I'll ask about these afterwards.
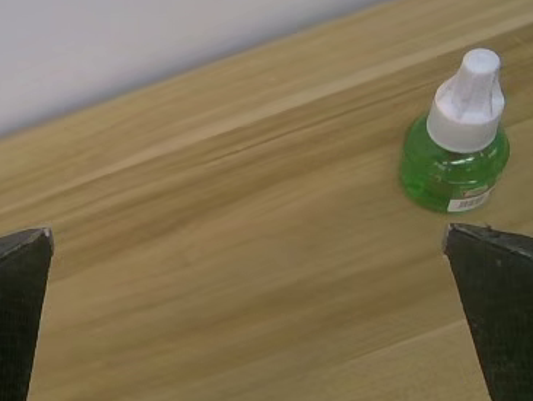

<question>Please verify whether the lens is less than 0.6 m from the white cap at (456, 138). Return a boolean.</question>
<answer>true</answer>
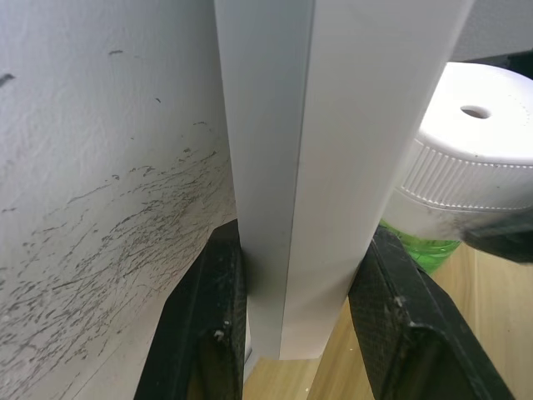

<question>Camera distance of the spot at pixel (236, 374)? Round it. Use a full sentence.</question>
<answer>The range from the camera to the spot at pixel (236, 374) is 0.06 m.</answer>
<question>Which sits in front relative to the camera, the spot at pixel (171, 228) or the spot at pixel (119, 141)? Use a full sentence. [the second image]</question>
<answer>Depth-wise, of the spot at pixel (171, 228) and the spot at pixel (119, 141), the nearer is the spot at pixel (119, 141).</answer>
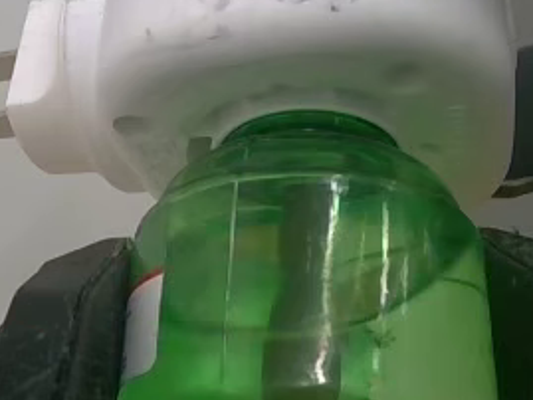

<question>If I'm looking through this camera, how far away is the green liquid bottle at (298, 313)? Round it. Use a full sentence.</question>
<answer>The distance from the camera to the green liquid bottle at (298, 313) is 0.07 m.</answer>
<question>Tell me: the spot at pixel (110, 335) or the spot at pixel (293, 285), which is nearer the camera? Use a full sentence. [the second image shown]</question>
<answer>For the spot at pixel (110, 335) versus the spot at pixel (293, 285), closer to the camera is the spot at pixel (293, 285).</answer>
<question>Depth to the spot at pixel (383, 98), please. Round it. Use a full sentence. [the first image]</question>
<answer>The spot at pixel (383, 98) is at a depth of 0.32 m.</answer>
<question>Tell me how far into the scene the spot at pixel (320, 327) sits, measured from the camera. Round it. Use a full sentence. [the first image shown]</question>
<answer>Seen from the camera, the spot at pixel (320, 327) lies at a depth of 0.26 m.</answer>
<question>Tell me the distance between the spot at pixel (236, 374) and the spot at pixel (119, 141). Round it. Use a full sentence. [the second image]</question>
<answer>A string stretched from the spot at pixel (236, 374) to the spot at pixel (119, 141) would measure 0.05 m.</answer>
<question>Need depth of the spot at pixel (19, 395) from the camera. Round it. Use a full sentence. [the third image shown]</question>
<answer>From where the picture was taken, the spot at pixel (19, 395) is about 0.06 m away.</answer>
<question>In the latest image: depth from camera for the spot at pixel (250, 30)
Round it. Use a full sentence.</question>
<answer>Relative to the camera, the spot at pixel (250, 30) sits at a depth of 0.08 m.</answer>
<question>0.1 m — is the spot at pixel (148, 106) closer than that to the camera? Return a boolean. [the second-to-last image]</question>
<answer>true</answer>
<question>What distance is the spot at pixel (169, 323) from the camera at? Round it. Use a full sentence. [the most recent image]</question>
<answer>The spot at pixel (169, 323) has a depth from the camera of 0.08 m.</answer>
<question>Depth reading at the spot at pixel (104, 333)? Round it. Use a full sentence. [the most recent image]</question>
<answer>The distance between the lens and the spot at pixel (104, 333) is 0.08 m.</answer>
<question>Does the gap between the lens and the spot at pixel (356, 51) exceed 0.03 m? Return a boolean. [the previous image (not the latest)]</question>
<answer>true</answer>
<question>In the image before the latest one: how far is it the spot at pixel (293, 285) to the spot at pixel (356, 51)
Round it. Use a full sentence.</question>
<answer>The spot at pixel (293, 285) and the spot at pixel (356, 51) are 0.05 m apart.</answer>
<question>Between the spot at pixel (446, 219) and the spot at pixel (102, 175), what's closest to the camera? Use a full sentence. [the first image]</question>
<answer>Comparing the spot at pixel (446, 219) and the spot at pixel (102, 175), the smaller distance from the camera belongs to the spot at pixel (446, 219).</answer>
